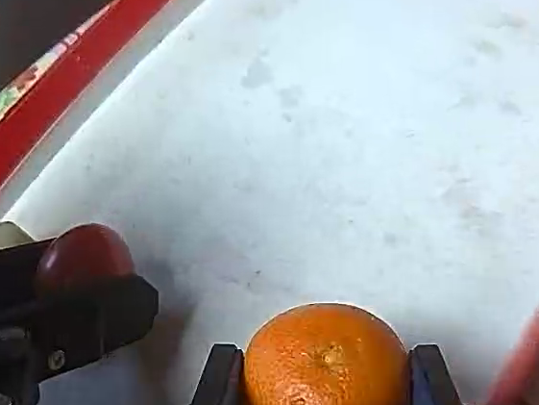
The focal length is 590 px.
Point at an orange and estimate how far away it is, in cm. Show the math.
Location: (324, 385)
Edges: (244, 385), (408, 385)
Apparent size = 408 - 244 = 164 px
Actual size ≈ 3.1 cm
Distance = focal length × actual size / apparent size = 590 × 3.1 / 164 = 11.2 cm
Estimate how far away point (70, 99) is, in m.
0.23
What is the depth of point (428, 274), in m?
0.17
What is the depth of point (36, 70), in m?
0.27
